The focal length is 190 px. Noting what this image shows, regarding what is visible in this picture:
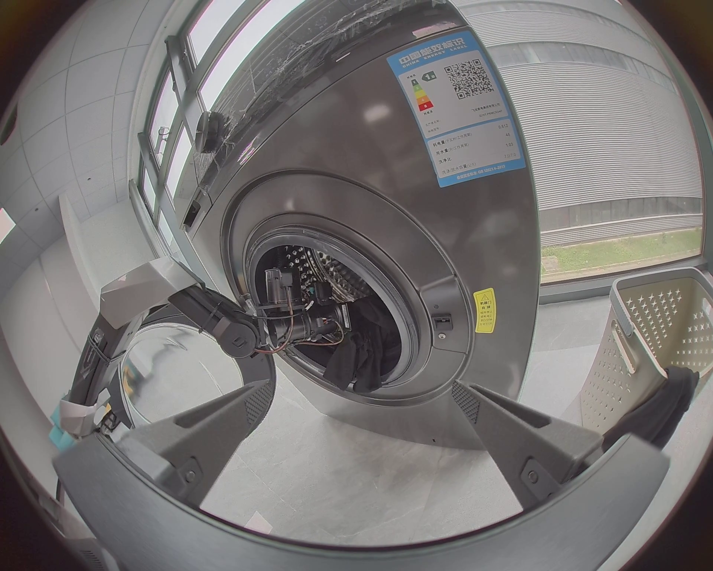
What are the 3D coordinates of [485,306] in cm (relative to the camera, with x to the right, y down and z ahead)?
(12.1, 2.0, 16.2)

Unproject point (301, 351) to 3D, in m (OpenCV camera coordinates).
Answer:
(-0.126, 0.148, 0.410)

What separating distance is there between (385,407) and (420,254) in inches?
13.42

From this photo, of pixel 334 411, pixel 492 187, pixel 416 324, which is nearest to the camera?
pixel 492 187

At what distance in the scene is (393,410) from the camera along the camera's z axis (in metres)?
0.36

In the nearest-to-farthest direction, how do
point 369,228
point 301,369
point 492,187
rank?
point 492,187, point 369,228, point 301,369

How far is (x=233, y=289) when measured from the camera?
0.39 metres

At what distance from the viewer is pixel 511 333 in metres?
0.16

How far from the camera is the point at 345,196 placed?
0.557 feet

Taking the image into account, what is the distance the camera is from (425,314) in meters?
0.21

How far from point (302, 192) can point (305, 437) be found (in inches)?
30.14

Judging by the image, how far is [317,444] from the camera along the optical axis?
0.54 meters

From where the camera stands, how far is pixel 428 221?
0.486 feet

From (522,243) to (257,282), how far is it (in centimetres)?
38.1

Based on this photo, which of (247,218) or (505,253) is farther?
(247,218)

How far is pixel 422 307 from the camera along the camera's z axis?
20.6 centimetres

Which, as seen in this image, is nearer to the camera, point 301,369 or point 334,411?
point 301,369

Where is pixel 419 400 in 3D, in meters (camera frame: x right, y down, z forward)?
(0.110, 0.203, 0.300)

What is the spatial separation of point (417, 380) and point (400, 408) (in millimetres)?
108

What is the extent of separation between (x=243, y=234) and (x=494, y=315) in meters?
0.35

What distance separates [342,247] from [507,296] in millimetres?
169

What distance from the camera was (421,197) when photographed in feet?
0.46

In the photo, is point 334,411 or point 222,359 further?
point 334,411
